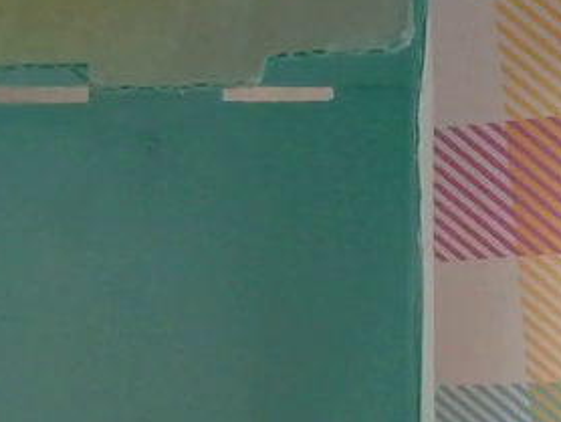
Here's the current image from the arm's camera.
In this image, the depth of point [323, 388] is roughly 0.138m.
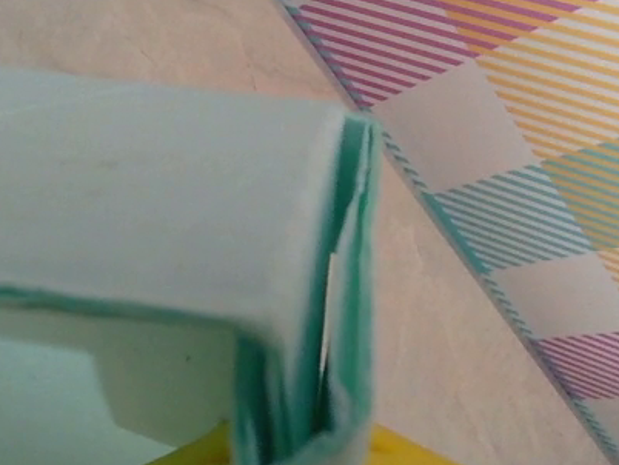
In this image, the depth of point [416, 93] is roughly 0.420m.
